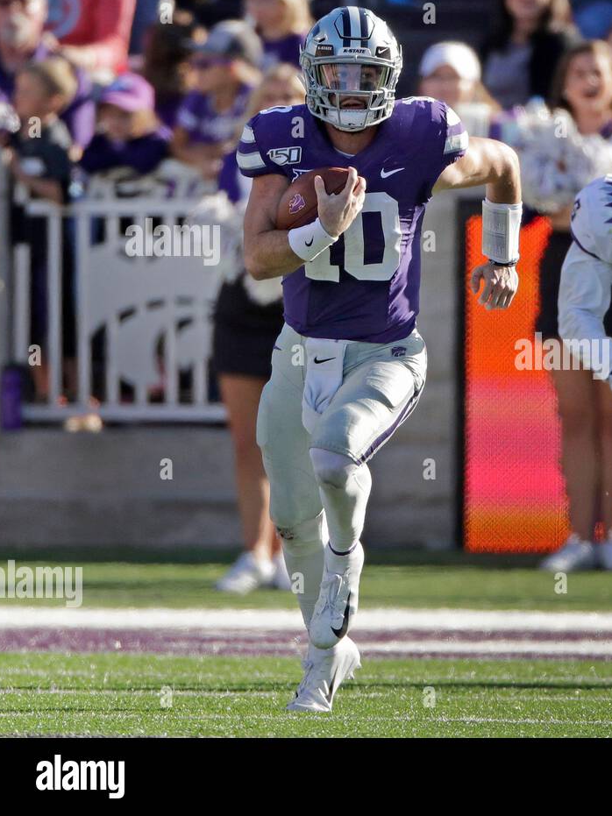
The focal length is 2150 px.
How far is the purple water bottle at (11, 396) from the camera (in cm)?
1200.8
